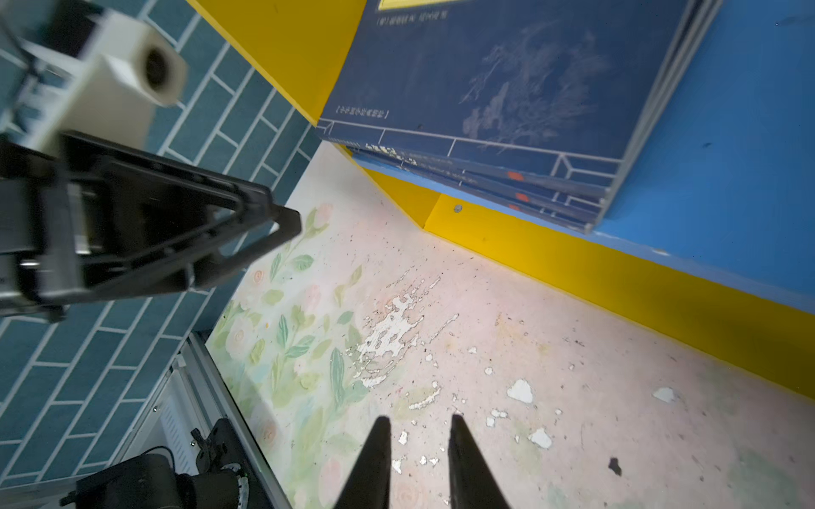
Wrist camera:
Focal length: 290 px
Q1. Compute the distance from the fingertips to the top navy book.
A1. approximately 5.7 in

